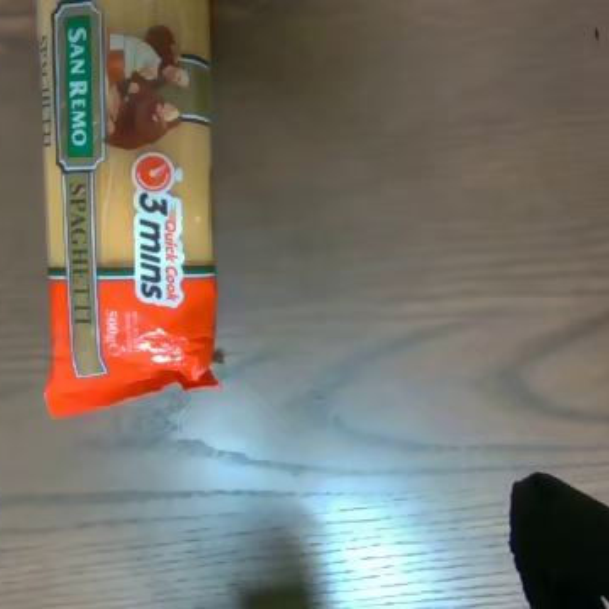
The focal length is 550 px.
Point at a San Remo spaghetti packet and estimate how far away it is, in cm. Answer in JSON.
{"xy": [122, 48], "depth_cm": 26.0}
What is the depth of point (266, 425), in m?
0.311
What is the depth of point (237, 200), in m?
0.300
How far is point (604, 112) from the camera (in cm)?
29.8
